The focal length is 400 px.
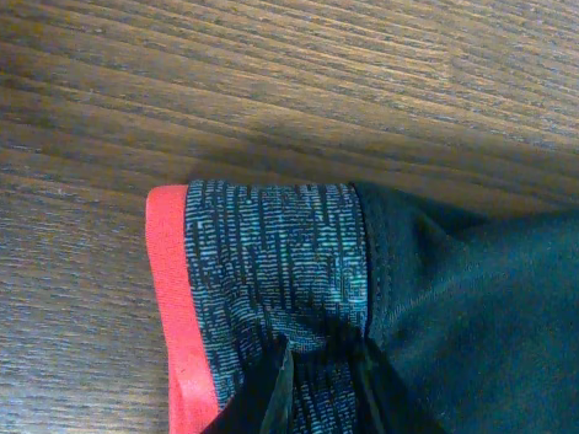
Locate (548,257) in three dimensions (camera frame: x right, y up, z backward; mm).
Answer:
(77, -12, -111)

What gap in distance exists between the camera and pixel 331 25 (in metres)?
0.113

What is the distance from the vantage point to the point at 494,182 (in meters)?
0.118

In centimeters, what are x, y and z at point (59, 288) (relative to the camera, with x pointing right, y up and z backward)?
(-5.7, -1.8, -10.4)

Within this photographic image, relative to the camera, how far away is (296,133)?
0.111 metres

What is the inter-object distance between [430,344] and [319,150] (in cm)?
6.2

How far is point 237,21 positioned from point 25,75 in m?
0.054

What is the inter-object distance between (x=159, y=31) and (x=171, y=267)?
6.4cm

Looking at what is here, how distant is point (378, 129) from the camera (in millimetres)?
114

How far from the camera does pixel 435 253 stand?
0.102 metres

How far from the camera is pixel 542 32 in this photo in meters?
0.121

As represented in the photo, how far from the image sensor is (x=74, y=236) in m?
0.105

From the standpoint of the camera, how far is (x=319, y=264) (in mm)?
86

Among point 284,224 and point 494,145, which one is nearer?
point 284,224

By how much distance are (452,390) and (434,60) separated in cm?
9.7

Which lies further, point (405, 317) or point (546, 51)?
point (546, 51)

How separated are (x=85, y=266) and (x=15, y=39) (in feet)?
0.191

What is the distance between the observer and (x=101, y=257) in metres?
0.105

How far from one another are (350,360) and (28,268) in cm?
8.1

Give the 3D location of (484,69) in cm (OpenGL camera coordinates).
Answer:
(6.1, 4.6, -11.8)

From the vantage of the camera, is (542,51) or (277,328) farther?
(542,51)
